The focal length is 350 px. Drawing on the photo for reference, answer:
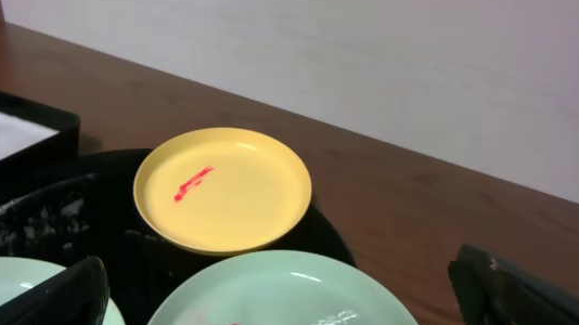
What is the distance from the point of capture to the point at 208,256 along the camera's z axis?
31.4 cm

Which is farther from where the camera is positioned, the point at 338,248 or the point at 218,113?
the point at 218,113

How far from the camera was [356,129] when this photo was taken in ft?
2.02

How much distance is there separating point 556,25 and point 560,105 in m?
0.11

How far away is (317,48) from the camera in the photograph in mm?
585

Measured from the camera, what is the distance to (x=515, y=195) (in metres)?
0.52

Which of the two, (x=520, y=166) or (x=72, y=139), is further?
(x=520, y=166)

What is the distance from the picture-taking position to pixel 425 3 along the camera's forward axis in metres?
0.50

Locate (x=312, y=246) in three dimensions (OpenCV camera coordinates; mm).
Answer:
(22, 79, 337)

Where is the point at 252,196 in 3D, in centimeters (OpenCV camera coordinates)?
(-4.0, 3.6, 37.6)

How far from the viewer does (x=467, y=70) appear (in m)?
0.52

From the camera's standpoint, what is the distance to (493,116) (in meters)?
0.53

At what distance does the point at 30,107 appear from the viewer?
42.2cm

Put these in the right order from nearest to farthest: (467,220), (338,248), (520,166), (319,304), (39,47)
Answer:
1. (319,304)
2. (338,248)
3. (467,220)
4. (520,166)
5. (39,47)

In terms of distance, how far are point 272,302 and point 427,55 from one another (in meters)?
0.43

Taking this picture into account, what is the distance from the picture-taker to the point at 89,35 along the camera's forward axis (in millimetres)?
758

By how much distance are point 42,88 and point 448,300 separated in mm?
643

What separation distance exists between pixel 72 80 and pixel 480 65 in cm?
66.4

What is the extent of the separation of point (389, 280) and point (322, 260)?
0.262 feet

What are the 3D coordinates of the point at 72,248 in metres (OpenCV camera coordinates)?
(-0.186, 0.074, 0.292)

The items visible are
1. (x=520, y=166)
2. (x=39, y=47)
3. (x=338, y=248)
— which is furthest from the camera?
(x=39, y=47)

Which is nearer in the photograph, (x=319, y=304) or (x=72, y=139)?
(x=319, y=304)

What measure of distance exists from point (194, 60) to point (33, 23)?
48.0cm
